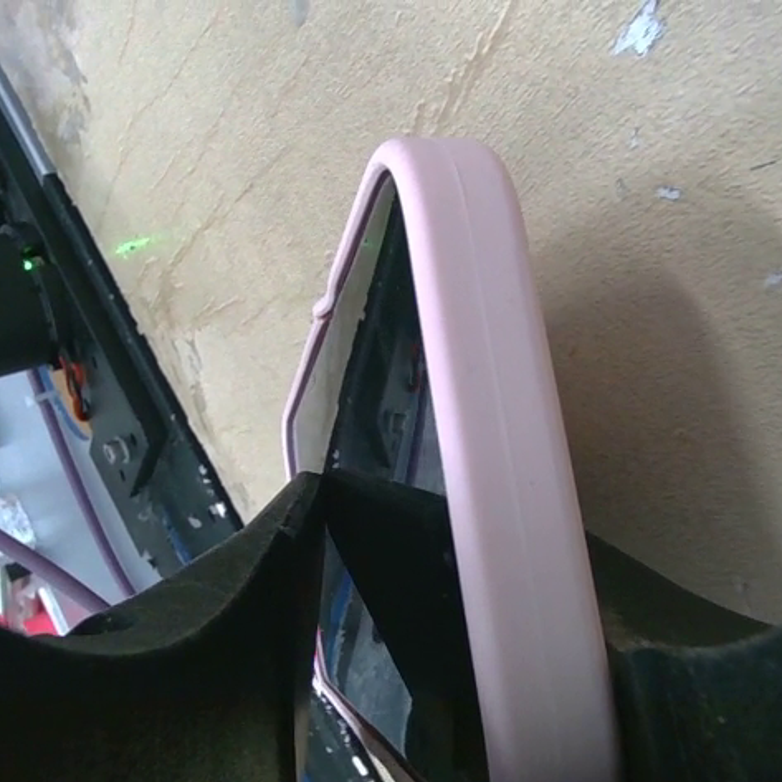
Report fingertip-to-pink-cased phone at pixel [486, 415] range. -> 8.1 cm
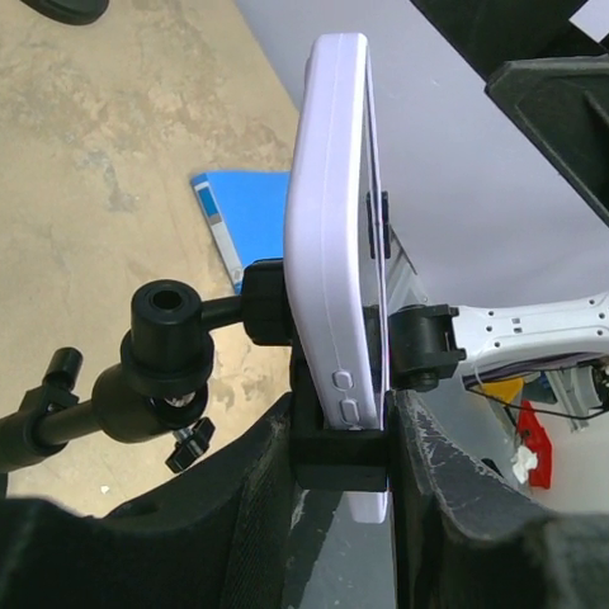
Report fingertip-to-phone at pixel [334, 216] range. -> 7.3 cm
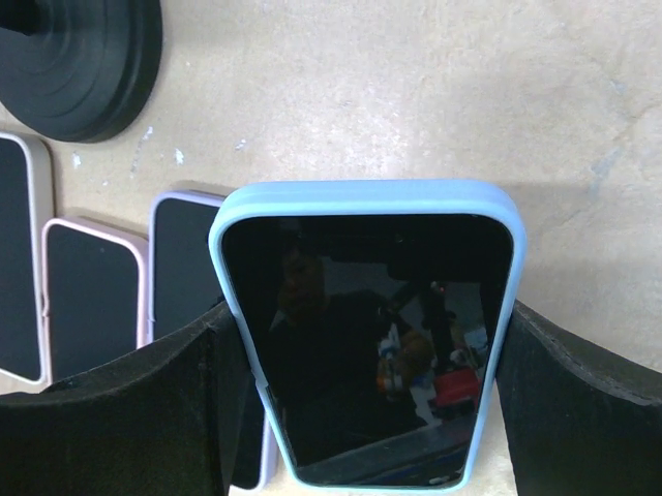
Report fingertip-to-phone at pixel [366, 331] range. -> 2.7 cm
